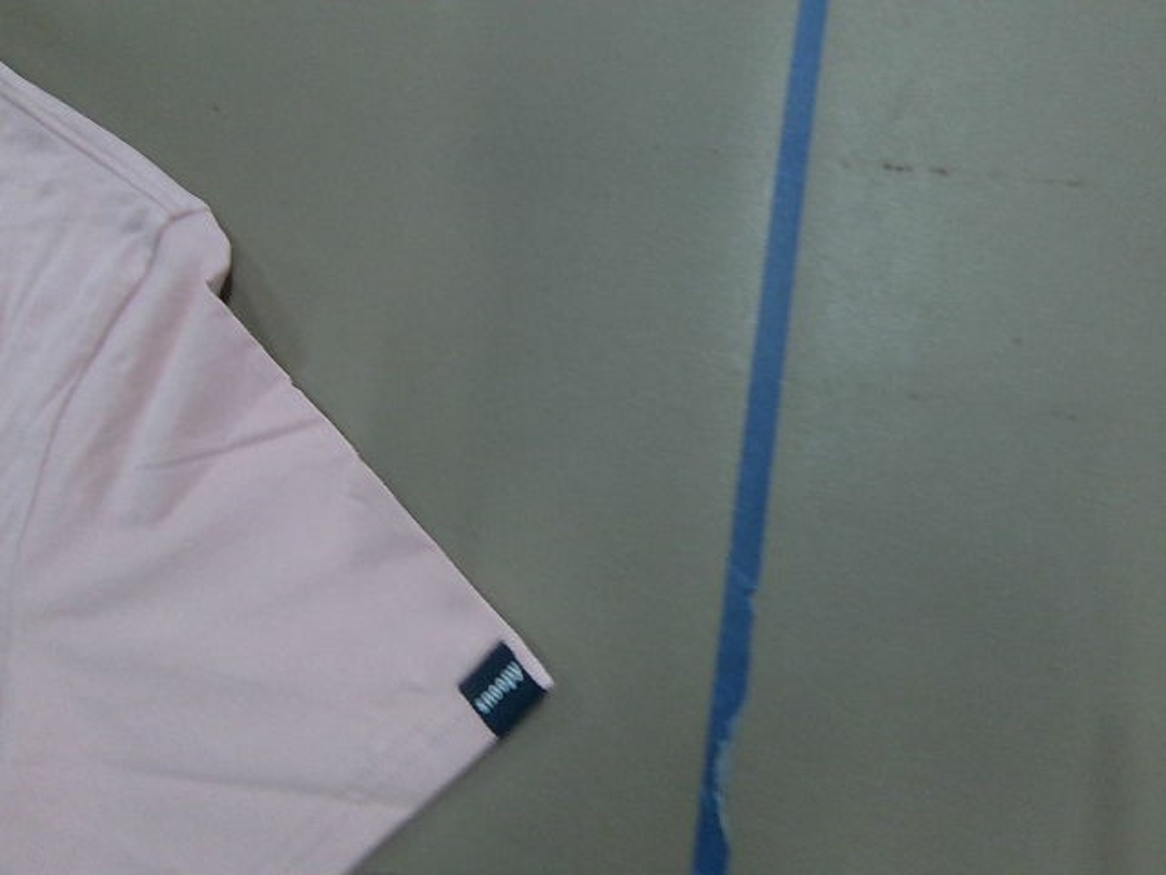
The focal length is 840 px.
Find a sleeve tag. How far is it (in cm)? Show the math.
Pixel: (503, 689)
Endpoints: (479, 664), (524, 717)
Apparent span = √((524 - 479)² + (717 - 664)²) = 70 px
Actual span ≈ 2.1 cm
Depth = focal length × actual span / apparent span = 840 × 2.1 / 70 = 25.2 cm
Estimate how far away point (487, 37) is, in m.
0.315
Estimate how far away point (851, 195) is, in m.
0.285
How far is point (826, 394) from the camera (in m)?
0.269
